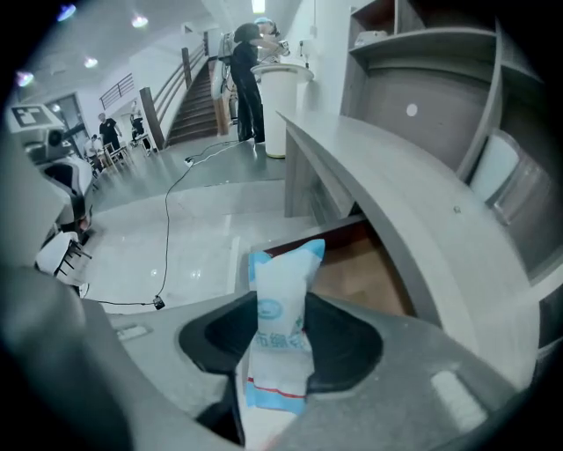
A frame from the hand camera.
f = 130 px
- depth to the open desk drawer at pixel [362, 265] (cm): 16.6
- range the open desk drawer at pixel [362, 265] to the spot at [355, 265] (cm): 1.0
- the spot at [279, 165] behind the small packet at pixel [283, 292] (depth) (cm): 99.9
